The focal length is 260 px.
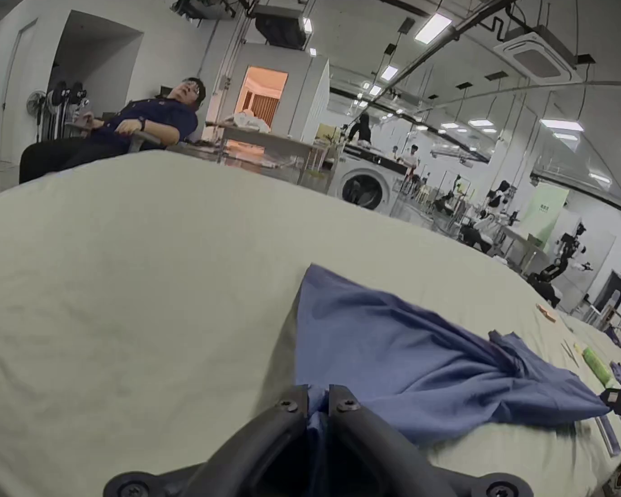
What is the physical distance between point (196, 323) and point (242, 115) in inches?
85.67

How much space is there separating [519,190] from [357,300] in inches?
319.81

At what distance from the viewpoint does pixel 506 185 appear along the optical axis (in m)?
4.04

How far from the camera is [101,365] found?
0.17 m

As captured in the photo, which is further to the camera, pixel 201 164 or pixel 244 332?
pixel 201 164

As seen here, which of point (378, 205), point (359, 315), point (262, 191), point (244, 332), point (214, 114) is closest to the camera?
point (244, 332)

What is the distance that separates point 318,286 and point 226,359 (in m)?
0.18

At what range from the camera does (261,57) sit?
223.48 inches

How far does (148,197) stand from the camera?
52.4cm

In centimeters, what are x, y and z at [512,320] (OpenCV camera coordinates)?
(55.1, 18.1, 53.4)

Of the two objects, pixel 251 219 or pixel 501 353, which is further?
pixel 251 219

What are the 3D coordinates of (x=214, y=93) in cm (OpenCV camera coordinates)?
(-243.3, -400.5, 557.0)

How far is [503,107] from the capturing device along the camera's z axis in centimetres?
565.2

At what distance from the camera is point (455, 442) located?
0.14 metres

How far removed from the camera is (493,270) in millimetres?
941

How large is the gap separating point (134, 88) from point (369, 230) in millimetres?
5754

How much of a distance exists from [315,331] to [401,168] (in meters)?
2.08

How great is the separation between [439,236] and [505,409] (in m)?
1.07

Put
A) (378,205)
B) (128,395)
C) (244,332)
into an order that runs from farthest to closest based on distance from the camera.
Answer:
(378,205) → (244,332) → (128,395)

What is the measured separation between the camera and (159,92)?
4510mm

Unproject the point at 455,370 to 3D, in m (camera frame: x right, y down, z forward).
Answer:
(0.179, 0.147, 0.257)

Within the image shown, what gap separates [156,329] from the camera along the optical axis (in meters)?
0.23

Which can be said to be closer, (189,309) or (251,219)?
(189,309)
